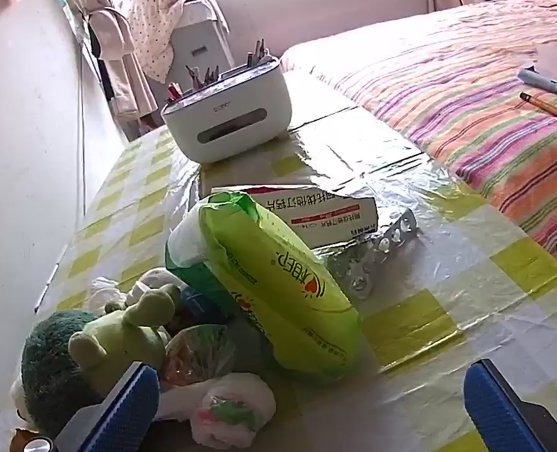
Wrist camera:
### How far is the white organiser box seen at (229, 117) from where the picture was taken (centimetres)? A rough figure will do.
57 centimetres

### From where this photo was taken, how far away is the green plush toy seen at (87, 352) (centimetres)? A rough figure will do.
19 centimetres

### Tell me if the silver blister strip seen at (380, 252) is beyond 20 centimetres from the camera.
yep

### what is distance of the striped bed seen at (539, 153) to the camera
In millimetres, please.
348 millimetres

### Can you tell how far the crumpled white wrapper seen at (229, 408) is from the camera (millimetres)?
181 millimetres

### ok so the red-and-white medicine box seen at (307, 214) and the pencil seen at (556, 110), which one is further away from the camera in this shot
the pencil

